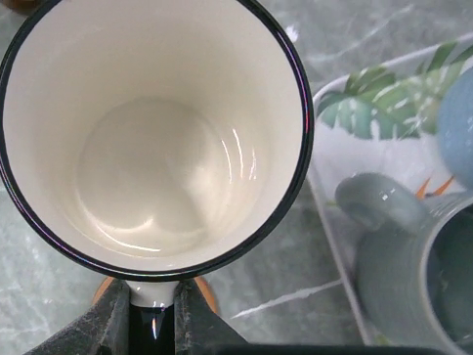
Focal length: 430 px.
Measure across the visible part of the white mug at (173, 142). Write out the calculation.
Physical span ≈ 8.8 cm
Opposite edges: (40, 234), (296, 57)
Span in pixels = √((296 − 40)² + (234 − 57)²) = 311 px
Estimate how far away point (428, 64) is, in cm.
29.2
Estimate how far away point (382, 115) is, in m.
0.296
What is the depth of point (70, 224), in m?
0.139
